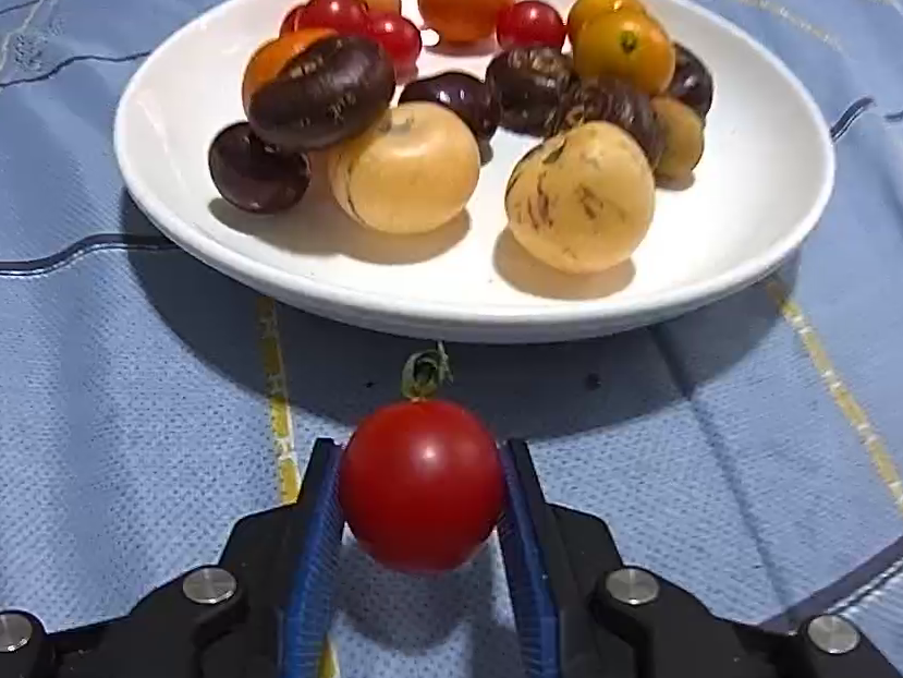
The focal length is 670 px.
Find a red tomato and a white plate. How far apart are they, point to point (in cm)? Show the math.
Red tomato: pixel (417, 484), depth: about 10.4 cm
White plate: pixel (763, 184), depth: about 21.0 cm
Offset across the image: about 13.9 cm
Depth offset = 21.0 - 10.4 = 10.6 cm
Distance = sqrt(offset across the image^2 + depth offset^2) = sqrt(13.9^2 + 10.6^2) = 17.5 cm
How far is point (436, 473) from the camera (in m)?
0.105
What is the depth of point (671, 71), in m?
0.215
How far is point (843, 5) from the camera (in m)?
0.383
